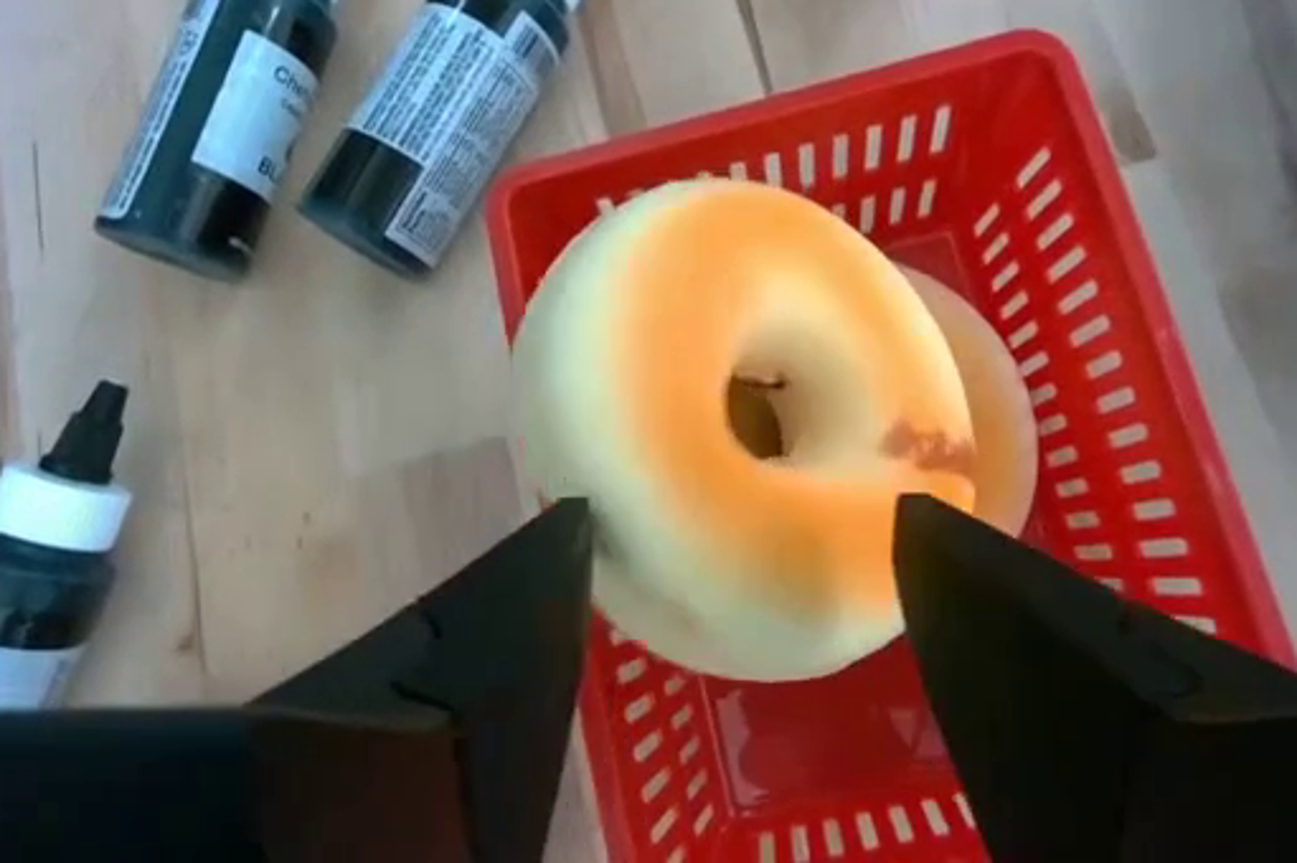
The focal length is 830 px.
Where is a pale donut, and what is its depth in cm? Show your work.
Location: (719, 283)
Endpoints: (632, 202), (866, 653)
Size in pixels = sqrt((866 - 632)^2 + (653 - 202)^2) = 508 px
Real size: about 7.1 cm
Distance from the camera = focal length * real size / size in pixels = 830 * 7.1 / 508 = 11.6 cm
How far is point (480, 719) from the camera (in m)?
0.06
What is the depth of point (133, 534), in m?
0.24
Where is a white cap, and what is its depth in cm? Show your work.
Location: (54, 511)
Endpoints: (45, 546), (63, 478)
Size in pixels = sqrt((63 - 45)^2 + (546 - 478)^2) = 70 px
Real size: about 1.7 cm
Distance from the camera = focal length * real size / size in pixels = 830 * 1.7 / 70 = 20.2 cm
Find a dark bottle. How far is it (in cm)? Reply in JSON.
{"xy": [234, 92], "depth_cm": 20.2}
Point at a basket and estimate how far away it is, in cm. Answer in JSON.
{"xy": [945, 148], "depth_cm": 17.8}
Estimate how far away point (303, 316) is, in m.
0.24
